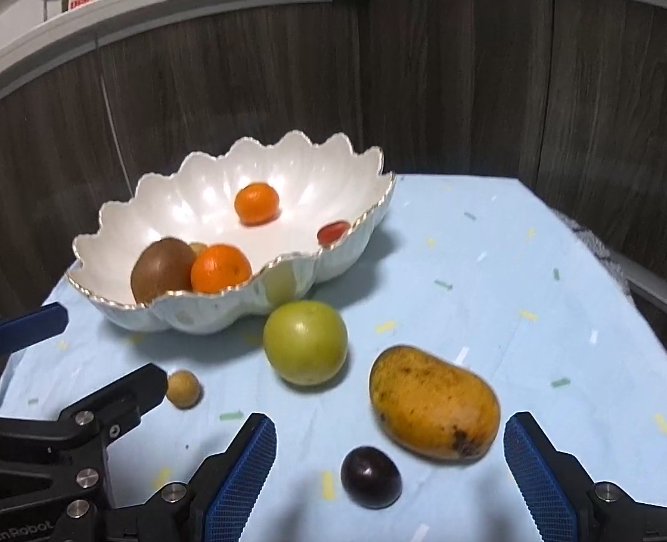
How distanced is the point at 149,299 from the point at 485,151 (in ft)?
1.481

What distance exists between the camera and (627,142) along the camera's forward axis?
0.284 metres

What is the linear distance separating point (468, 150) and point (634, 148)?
24.8 centimetres

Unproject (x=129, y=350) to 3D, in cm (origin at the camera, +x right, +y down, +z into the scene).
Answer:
(-15.9, 5.5, 24.8)

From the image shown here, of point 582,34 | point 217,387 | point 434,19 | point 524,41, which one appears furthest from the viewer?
point 434,19

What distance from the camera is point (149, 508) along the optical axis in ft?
0.213

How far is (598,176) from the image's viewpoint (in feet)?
1.093

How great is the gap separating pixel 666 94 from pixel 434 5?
13.29 inches

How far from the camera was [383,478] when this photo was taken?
5.30 inches

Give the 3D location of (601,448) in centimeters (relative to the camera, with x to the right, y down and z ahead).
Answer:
(13.5, 8.8, 13.4)

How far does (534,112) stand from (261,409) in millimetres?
435

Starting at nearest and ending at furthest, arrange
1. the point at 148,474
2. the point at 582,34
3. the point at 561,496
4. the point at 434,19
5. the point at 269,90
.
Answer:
the point at 561,496
the point at 148,474
the point at 582,34
the point at 434,19
the point at 269,90

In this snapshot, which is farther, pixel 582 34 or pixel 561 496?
pixel 582 34

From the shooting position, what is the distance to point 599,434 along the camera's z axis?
141mm

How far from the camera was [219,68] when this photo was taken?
0.497 meters

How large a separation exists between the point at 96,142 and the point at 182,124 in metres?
0.138

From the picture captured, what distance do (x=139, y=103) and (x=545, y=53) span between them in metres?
0.544

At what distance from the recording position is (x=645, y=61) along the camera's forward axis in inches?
8.78

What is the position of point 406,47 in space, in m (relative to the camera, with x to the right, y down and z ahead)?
(0.100, -0.363, 0.504)

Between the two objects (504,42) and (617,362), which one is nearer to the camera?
(617,362)

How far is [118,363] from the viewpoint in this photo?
0.239 m

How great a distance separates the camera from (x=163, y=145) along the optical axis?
50.9 centimetres

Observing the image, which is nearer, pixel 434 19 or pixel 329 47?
pixel 434 19
